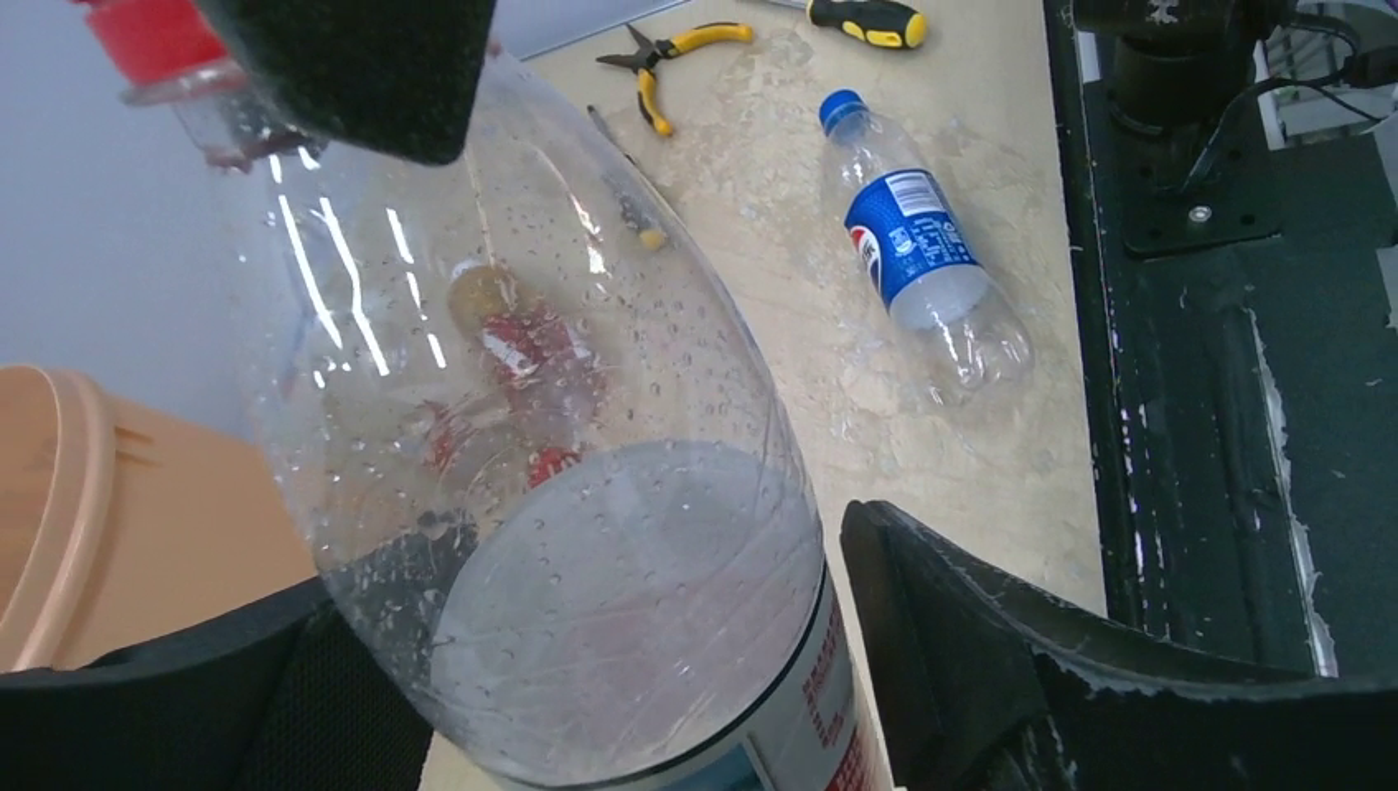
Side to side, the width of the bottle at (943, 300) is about 5.3 cm.
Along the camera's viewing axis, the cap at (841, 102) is 45.4 cm out.
